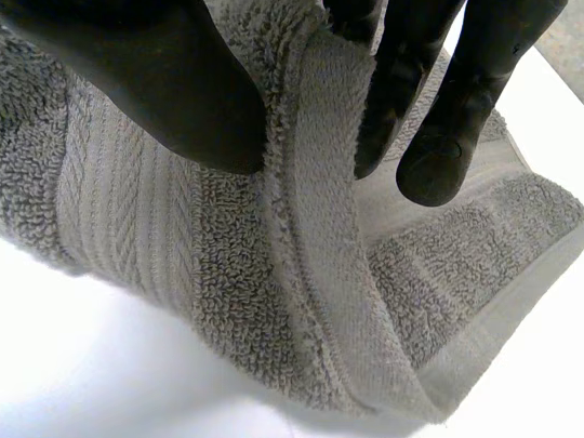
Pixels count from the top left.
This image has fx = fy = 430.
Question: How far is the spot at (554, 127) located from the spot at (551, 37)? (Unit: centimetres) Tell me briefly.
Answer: 22.5 cm

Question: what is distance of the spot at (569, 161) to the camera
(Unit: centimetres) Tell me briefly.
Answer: Roughly 39.7 cm.

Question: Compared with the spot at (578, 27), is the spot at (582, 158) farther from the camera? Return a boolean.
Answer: False

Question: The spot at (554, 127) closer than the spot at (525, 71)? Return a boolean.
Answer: True

